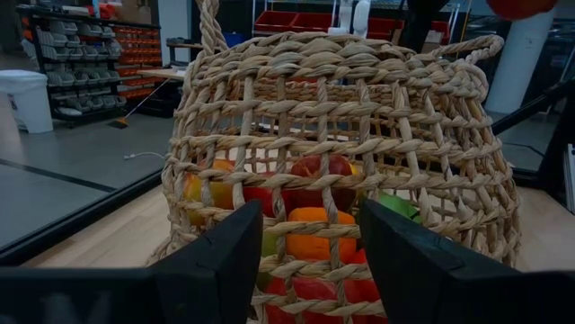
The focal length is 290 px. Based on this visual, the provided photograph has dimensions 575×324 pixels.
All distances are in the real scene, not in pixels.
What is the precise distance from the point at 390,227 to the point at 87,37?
4.72 metres

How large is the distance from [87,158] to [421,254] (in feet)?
10.89

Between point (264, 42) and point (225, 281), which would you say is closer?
point (225, 281)

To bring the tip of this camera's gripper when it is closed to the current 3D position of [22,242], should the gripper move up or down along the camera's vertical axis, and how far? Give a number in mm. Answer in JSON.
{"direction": "down", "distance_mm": 72}

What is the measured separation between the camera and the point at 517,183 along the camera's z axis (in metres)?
0.67

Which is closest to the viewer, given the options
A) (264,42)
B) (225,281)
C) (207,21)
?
(225,281)

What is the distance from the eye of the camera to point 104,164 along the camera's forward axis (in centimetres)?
267.0

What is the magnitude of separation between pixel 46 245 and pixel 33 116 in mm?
3790

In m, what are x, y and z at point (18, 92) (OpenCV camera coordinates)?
(-2.811, -0.750, 2.983)

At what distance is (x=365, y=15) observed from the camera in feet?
7.50

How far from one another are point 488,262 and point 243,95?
0.15 metres

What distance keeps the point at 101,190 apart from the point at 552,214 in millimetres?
2583

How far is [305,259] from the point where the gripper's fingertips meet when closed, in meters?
0.05

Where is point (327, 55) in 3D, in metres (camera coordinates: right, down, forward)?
(0.021, -0.062, 0.165)

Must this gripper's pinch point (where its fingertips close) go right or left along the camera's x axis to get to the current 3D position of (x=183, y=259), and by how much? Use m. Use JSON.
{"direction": "left", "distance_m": 0.033}

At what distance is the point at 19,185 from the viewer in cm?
219.7

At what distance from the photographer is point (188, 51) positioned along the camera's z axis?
4.89 metres

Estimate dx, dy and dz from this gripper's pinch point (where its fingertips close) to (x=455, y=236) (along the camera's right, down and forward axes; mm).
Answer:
(79, 19, 46)

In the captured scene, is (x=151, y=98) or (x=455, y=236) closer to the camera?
(x=455, y=236)

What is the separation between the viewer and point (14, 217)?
6.037 feet

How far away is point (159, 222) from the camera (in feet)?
1.37

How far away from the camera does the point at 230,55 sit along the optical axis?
0.20 meters

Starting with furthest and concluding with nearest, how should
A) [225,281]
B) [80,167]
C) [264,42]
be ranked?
[80,167]
[264,42]
[225,281]

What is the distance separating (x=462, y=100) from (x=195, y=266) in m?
0.18

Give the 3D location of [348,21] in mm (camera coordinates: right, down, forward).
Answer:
(477, -1173, 2369)

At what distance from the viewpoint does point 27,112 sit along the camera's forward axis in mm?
3092

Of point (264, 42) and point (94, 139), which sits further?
point (94, 139)
